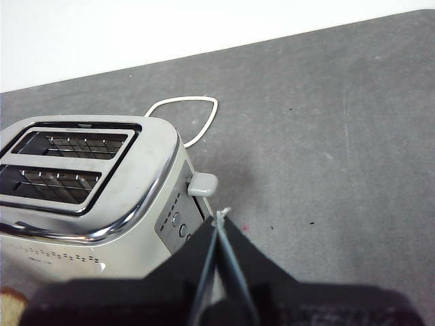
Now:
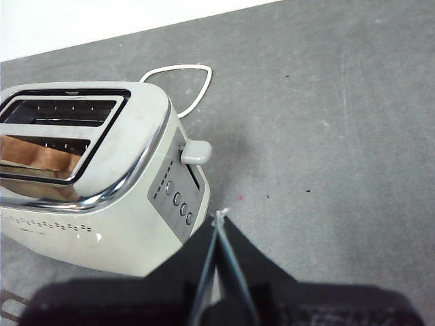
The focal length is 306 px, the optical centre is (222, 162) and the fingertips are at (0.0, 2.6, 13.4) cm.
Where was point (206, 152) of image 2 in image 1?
[212, 185]
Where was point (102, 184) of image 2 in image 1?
[112, 216]
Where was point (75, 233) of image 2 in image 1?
[83, 264]
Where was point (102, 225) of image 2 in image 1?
[109, 257]
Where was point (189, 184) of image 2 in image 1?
[195, 216]
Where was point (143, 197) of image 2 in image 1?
[150, 229]
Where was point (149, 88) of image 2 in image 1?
[160, 123]
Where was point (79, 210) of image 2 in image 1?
[88, 242]
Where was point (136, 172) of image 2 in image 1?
[145, 205]
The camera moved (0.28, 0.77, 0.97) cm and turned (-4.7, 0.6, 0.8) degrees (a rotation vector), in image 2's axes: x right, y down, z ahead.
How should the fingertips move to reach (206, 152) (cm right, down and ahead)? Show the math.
In image 1: (212, 185)
Lens distortion: small
Without the rotation = (212, 185) rotated by (4.7, -0.6, -0.8) degrees = (209, 160)
Disparity in y = 160 - 152 = 8 px, too small to triangulate
Estimated depth: about 30.8 cm
Right of the camera = (x - centre x) * depth / focal length = (206 - 222) * 30.8 / 306 = -1.6 cm
Down from the camera = (y - centre y) * depth / focal length = (152 - 162) * 30.8 / 306 = -1.0 cm
Offset = (right, down, depth) - fingertips = (-1.6, -1.0, 30.8) - (0.0, 2.6, 13.4) = (-1.6, -3.6, 17.4) cm
Between the fingers? no
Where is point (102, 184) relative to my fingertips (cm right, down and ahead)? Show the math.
In image 1: (112, 216)
Lens distortion: small
Without the rotation = (112, 216) rotated by (4.7, -0.6, -0.8) degrees = (110, 192)
Disparity in x = 110 - 102 = 8 px, too small to triangulate
Estimated depth: about 24.1 cm
Right of the camera = (x - centre x) * depth / focal length = (102 - 222) * 24.1 / 306 = -9.5 cm
Down from the camera = (y - centre y) * depth / focal length = (184 - 162) * 24.1 / 306 = 1.7 cm
Offset = (right, down, depth) - fingertips = (-9.5, 1.7, 24.1) - (0.0, 2.6, 13.4) = (-9.5, -0.9, 10.7) cm
Between the fingers? no
